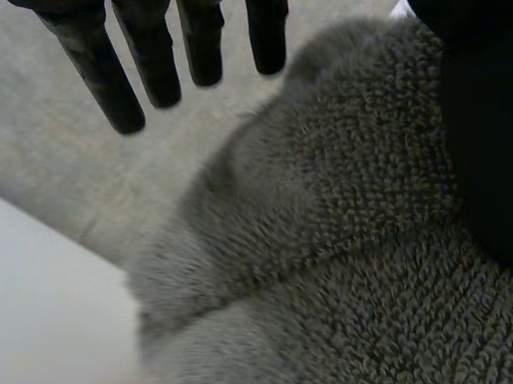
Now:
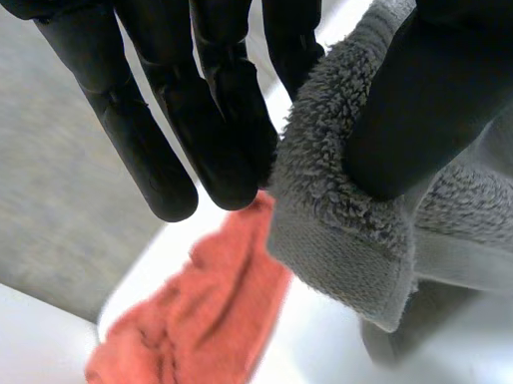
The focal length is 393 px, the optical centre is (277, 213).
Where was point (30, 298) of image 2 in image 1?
[94, 256]
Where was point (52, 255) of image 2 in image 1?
[126, 200]
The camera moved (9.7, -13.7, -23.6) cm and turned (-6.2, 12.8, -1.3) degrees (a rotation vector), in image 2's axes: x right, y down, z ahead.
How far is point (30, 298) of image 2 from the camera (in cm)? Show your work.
In image 1: (94, 256)
Lens distortion: small
With the camera's turn undone = (94, 256) rotated by (6.2, -12.8, 1.3) degrees = (-27, 210)
Disparity in y = 210 - 298 = -88 px
Pixels from centre = 210 - 213 = -3 px
Depth = (focal length * move down - pixels from centre * move ahead) / disparity = (393 * (-13.7) - (-3) * (-23.6)) / (-88) = (-5384.1 - 70.8) / (-88) = -5454.9 / (-88) = 62.0 cm
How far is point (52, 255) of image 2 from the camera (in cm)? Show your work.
In image 1: (126, 200)
Lens distortion: small
With the camera's turn undone = (126, 200) rotated by (6.2, -12.8, 1.3) degrees = (12, 148)
Disparity in y = 148 - 255 = -107 px
Pixels from centre = 148 - 213 = -65 px
Depth = (focal length * move down - pixels from centre * move ahead) / disparity = (393 * (-13.7) - (-65) * (-23.6)) / (-107) = (-5384.1 - 1534) / (-107) = -6918.1 / (-107) = 64.7 cm
